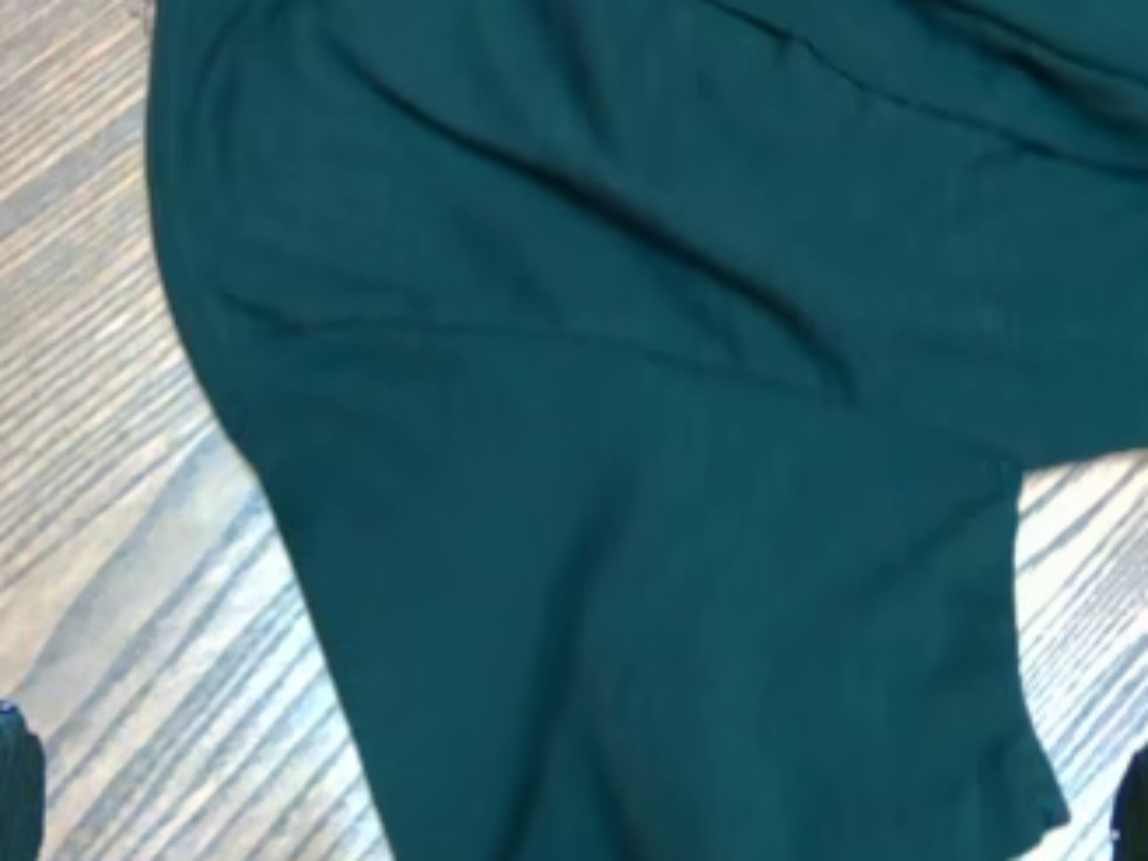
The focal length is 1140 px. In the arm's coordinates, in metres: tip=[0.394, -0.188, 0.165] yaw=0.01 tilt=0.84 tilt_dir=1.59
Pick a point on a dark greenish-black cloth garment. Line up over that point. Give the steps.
Dark greenish-black cloth garment: pixel (845, 120)
Going straight down, the gripper lands at: (593, 803)
Gap right in the image ≈ 0.069 m
Gap up in the image ≈ 0.177 m
Image right, in the arm's axes = (cos(yaw), sin(yaw)) = (cos(0.01), sin(0.01)) = (1.000, 0.010)
Image up, in the arm's axes = (-sin(yaw), cos(yaw)) = (-0.010, 1.000)
Move = gap right × image right + gap up × image up = 0.069 × (1.000, 0.010) + 0.177 × (-0.010, 1.000) = (0.067, 0.178) m
New position = tip + move = (0.394, -0.188) + (0.067, 0.178) = (0.461, -0.010) m
Length of the move = √(0.067² + 0.178²) = 0.190 m
Lined up before moving (within 0.02 m)? 0.190 ≥ 0.02, so no
